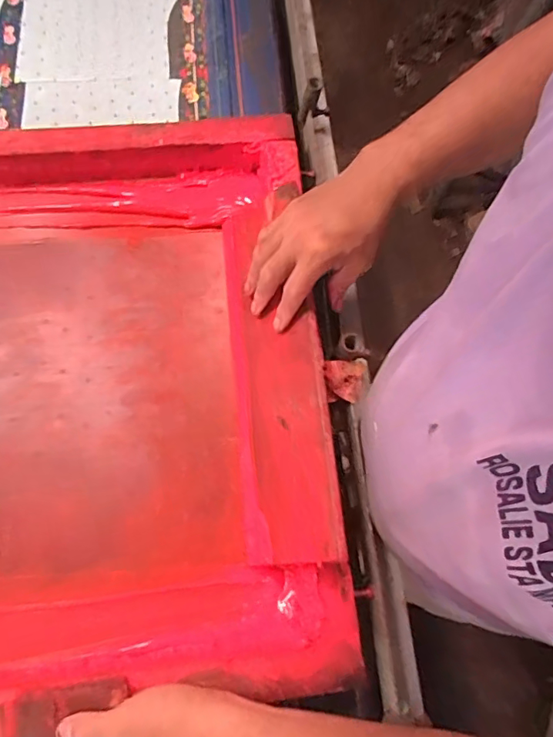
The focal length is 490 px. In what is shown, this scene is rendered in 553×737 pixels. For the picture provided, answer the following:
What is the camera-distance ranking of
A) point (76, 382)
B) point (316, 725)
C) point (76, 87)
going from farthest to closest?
point (76, 87) > point (76, 382) > point (316, 725)

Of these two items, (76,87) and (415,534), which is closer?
(415,534)

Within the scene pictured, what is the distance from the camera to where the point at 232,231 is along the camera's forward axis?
0.603 meters

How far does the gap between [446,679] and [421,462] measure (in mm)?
1236

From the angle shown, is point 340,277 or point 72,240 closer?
point 340,277

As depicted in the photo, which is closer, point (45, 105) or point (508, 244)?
point (508, 244)

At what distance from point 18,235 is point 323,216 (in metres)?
0.385

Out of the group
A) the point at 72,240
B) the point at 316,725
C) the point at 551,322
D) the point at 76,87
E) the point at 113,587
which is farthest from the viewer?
the point at 76,87

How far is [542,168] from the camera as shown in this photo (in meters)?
0.299

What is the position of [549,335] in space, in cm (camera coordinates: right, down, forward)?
(14.9, -1.8, 26.7)

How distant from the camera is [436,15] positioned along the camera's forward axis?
1911 mm

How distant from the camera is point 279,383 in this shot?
1.665ft

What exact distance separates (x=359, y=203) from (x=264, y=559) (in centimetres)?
35.4

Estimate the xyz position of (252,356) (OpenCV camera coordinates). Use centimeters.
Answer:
(-2.7, -1.3, 54.0)

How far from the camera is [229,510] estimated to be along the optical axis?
50.5 centimetres

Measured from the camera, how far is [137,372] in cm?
55.0

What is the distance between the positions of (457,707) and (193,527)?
3.786ft

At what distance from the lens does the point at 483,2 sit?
1.887 meters

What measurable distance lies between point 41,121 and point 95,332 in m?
0.319

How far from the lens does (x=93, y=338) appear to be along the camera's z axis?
22.03 inches

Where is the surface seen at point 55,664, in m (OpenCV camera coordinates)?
(-0.205, 0.275, 0.455)

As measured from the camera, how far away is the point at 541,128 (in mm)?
312

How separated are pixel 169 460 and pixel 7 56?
622 millimetres
